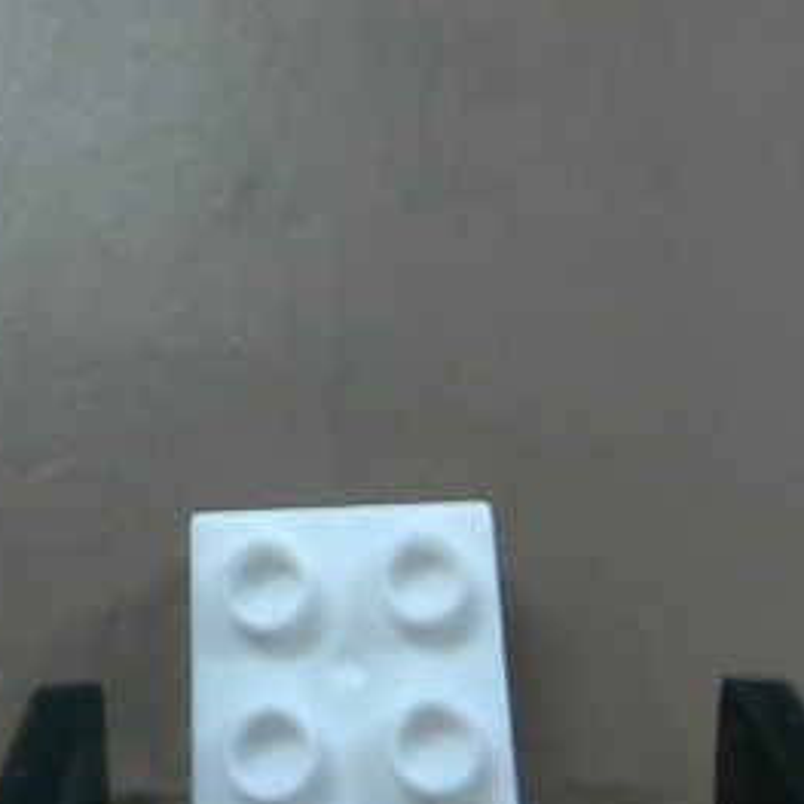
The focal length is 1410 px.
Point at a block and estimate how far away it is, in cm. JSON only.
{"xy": [346, 622], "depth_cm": 14.1}
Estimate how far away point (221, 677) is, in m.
0.140
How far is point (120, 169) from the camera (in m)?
0.183
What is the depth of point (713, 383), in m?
0.171
